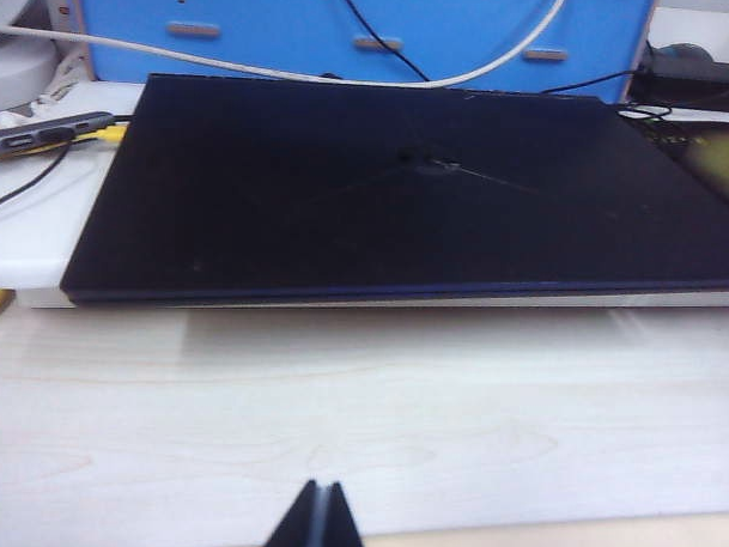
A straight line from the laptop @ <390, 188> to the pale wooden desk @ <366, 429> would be 127 mm long.
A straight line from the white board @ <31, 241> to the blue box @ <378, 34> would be 312 mm long.
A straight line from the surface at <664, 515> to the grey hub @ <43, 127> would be 379 mm long.
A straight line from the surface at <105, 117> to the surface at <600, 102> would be 368 mm long.
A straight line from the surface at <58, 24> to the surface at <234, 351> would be 342 mm long.
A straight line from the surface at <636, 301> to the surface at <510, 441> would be 108 mm long.
